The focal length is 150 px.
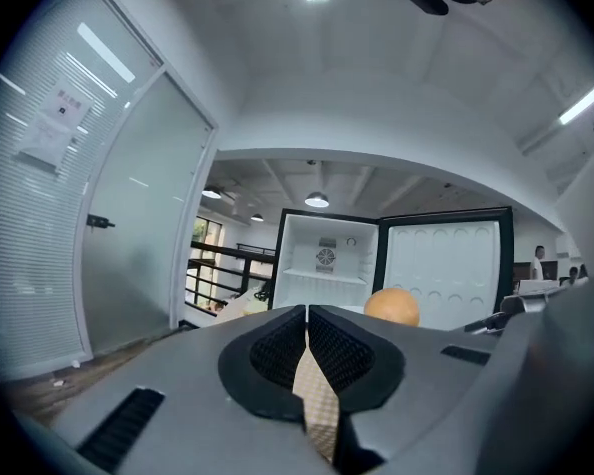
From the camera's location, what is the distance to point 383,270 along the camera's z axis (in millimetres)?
480

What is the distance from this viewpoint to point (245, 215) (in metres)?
4.86

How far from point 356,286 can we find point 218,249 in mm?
1407

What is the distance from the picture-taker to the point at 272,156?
1.74m

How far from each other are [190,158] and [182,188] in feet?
1.16

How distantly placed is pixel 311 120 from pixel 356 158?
761mm

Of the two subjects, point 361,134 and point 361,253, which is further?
point 361,134

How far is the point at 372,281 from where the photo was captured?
537mm

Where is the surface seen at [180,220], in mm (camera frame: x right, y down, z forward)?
(-1261, -173, 1416)

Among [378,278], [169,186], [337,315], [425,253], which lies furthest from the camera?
[169,186]

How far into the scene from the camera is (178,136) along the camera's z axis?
1145mm

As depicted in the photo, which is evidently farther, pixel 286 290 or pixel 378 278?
pixel 286 290

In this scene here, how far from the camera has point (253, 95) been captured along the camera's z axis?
6.048 ft

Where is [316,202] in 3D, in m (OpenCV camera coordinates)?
(0.425, -0.769, 3.227)

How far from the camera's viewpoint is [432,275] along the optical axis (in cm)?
34.1

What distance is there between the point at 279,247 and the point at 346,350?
0.56 meters

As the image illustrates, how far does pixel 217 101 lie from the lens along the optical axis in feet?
4.61

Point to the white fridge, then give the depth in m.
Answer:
(330,267), 0.774 m
